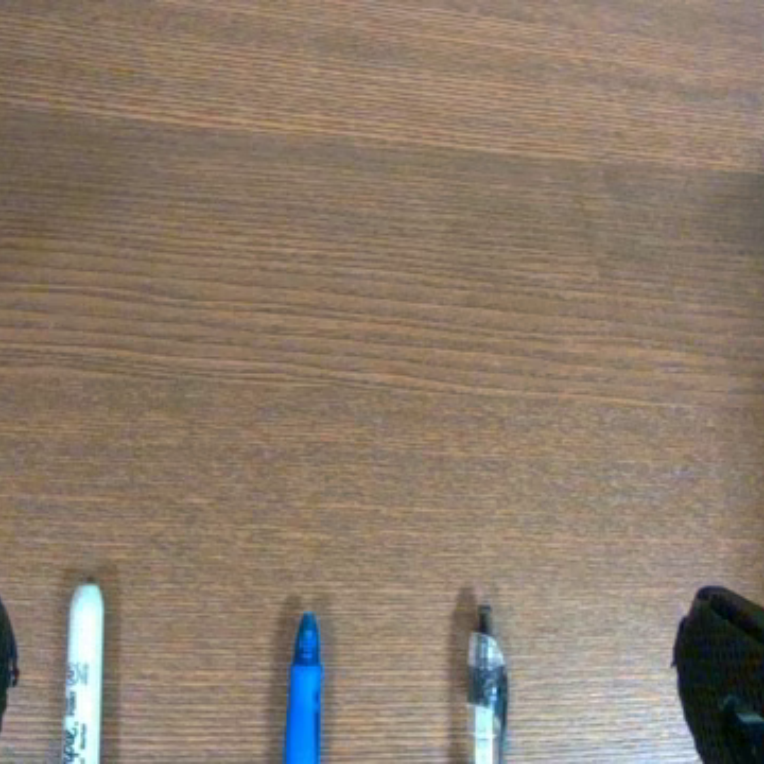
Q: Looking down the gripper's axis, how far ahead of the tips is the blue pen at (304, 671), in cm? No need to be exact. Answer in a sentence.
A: Along where the gripper points, the separation between its tips and the blue pen at (304, 671) is 9cm.
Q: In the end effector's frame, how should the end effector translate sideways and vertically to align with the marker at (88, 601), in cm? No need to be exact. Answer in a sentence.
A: To center the marker at (88, 601) on the tool axis, the gripper moves 9cm left and 10cm down.
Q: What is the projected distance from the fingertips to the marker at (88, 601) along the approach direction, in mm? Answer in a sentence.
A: Only counting the approach direction, the marker at (88, 601) is forward of the fingertip plane by 105mm.
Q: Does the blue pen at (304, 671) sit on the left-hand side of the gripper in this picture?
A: yes
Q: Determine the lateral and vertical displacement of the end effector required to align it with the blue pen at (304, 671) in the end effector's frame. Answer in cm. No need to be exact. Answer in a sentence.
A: The in-plane displacement from the gripper axis to the blue pen at (304, 671) amounts to 2cm left and 12cm down.
